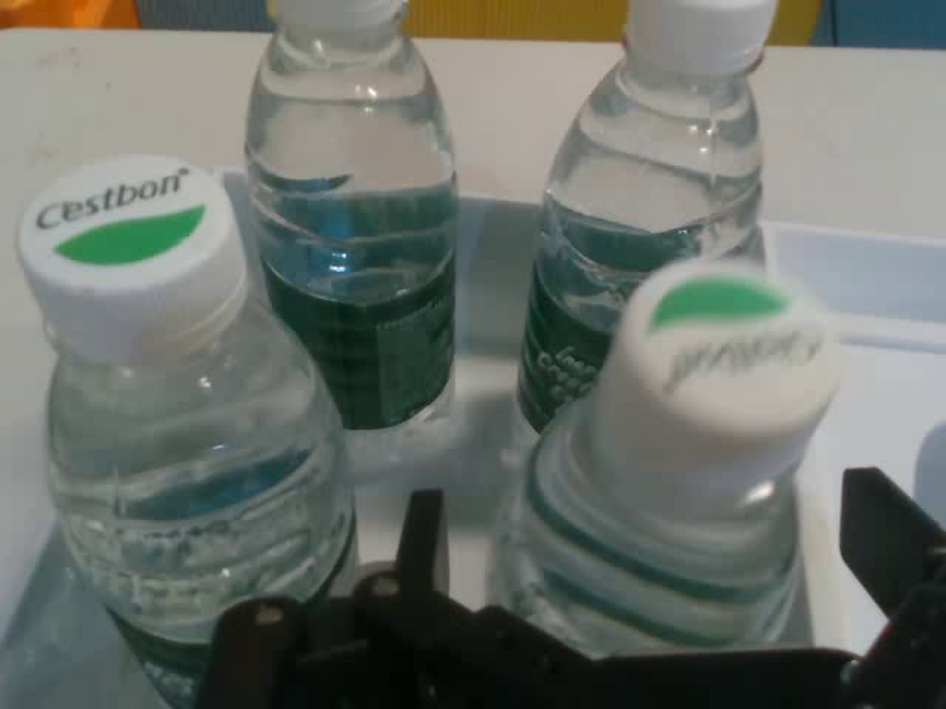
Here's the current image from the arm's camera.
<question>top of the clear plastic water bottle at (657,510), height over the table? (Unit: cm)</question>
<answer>17.6</answer>
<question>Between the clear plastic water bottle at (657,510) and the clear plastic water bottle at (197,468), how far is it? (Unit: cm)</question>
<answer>8.1</answer>
